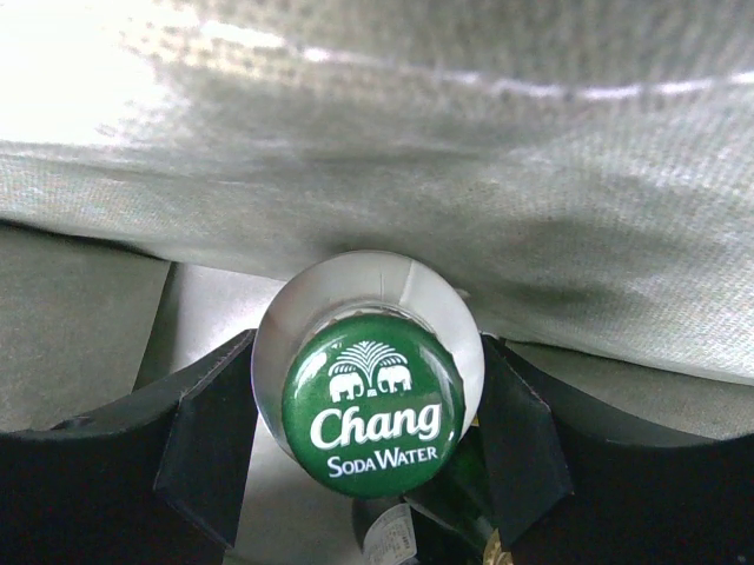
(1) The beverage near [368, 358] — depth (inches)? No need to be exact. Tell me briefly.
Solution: About 3 in from the camera.
